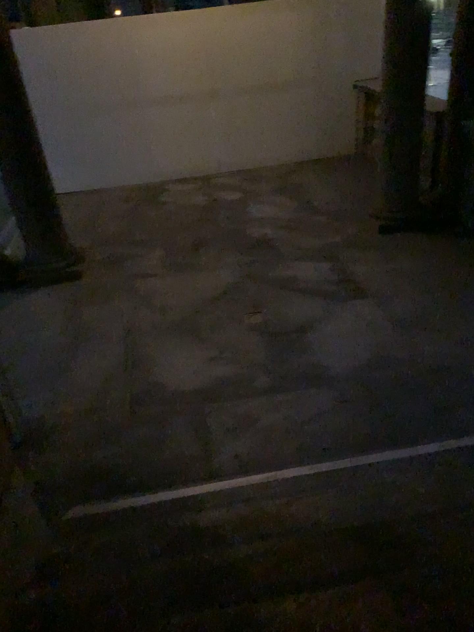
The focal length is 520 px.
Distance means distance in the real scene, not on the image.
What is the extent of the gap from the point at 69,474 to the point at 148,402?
0.68 metres

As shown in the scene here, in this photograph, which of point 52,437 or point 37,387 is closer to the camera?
point 52,437

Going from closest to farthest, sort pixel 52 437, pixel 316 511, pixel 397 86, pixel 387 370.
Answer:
pixel 316 511 → pixel 52 437 → pixel 387 370 → pixel 397 86

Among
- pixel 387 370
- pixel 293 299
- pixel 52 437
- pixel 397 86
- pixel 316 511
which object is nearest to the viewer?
pixel 316 511

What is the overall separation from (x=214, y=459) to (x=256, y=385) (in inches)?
27.2

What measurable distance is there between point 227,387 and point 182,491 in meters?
1.07

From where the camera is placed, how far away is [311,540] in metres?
1.96

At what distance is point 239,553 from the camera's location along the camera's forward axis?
74.6 inches

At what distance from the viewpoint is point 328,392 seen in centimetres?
333

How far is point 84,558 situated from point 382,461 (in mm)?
1419

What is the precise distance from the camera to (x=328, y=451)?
2.84 m

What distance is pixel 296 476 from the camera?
254 centimetres

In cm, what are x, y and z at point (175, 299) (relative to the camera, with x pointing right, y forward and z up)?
(-53, 458, 9)

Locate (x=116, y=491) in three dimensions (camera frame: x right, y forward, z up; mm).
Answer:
(-621, 2711, -944)

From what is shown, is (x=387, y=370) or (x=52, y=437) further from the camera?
(x=387, y=370)

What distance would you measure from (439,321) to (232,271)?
6.28 feet

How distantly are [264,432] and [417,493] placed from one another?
1.06 meters

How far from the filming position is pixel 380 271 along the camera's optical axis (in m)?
4.64

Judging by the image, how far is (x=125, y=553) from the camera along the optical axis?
2.10 m

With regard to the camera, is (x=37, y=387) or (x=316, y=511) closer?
(x=316, y=511)

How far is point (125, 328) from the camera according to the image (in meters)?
4.23

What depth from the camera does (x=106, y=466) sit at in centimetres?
295

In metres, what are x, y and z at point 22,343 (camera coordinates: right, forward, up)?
(-1.69, 4.13, -0.27)
